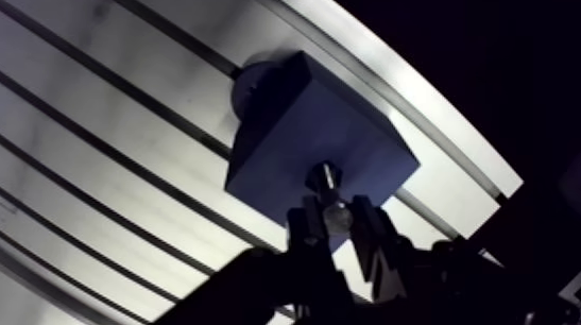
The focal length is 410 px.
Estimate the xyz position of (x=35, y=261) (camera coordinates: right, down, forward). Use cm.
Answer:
(-24.0, 9.4, 32.2)

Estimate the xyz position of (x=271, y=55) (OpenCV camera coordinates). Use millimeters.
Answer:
(-11, -67, 249)

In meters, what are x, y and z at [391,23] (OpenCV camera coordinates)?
(0.066, -0.089, 0.247)

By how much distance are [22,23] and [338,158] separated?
0.765ft

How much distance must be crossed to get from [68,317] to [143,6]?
30.4cm

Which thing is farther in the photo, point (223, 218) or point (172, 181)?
point (223, 218)

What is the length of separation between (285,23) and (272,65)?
2.7cm

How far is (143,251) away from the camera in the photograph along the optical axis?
0.315 metres

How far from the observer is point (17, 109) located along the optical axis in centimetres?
25.4

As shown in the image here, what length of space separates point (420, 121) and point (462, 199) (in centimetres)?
7.7

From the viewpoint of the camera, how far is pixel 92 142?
0.272 m

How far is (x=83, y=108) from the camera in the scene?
25.7 centimetres

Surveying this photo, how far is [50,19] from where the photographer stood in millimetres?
226

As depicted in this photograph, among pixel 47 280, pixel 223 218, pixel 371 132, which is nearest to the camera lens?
pixel 371 132

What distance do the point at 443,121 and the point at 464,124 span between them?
0.060 feet

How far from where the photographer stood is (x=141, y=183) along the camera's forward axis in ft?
0.939

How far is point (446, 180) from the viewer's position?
0.295 metres

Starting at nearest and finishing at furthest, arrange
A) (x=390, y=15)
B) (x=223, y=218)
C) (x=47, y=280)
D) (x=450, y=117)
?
(x=390, y=15)
(x=450, y=117)
(x=223, y=218)
(x=47, y=280)

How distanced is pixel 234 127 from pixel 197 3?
0.086m

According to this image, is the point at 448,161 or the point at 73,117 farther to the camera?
the point at 448,161

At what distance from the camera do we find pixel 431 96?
26.4 centimetres

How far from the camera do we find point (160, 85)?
254mm

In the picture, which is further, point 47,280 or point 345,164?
point 47,280
